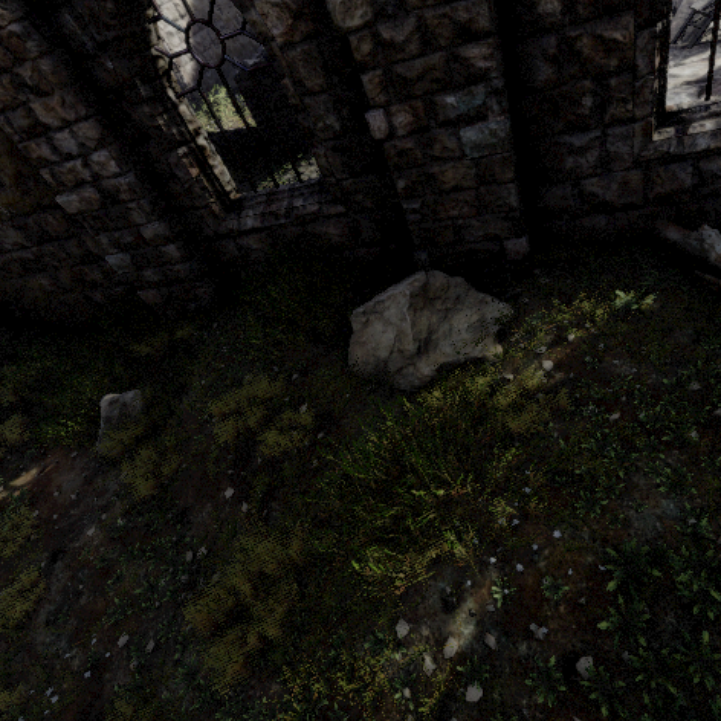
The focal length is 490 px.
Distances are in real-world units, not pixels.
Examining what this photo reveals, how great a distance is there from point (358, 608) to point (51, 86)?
248 inches

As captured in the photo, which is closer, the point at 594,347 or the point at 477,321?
the point at 594,347

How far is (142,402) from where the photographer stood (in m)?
7.20

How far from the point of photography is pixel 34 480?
7195 millimetres

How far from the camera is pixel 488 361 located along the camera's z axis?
4.86m

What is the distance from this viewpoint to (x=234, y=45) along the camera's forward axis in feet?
56.5

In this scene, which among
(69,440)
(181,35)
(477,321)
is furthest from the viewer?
(181,35)

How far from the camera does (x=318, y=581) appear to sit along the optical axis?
13.6 feet

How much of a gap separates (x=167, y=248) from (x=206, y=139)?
5.14ft

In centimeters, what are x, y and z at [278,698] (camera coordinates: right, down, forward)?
(-60, 257, 375)

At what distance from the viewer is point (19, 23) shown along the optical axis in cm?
539

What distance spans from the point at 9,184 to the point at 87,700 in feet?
22.2

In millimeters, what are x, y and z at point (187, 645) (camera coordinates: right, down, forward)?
(-1532, 2571, 4543)

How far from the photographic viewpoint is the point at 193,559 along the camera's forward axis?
5.24 m

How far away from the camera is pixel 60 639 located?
211 inches

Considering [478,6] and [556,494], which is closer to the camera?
[556,494]

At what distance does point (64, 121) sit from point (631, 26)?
610cm

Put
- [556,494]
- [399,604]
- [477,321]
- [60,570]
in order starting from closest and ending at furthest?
[399,604] → [556,494] → [477,321] → [60,570]

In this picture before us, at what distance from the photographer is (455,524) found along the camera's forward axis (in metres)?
3.74

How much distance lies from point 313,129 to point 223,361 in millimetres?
3171

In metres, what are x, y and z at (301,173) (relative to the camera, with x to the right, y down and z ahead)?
(-1.14, -3.80, 10.16)

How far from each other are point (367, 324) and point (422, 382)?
977 mm

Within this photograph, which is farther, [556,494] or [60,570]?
[60,570]
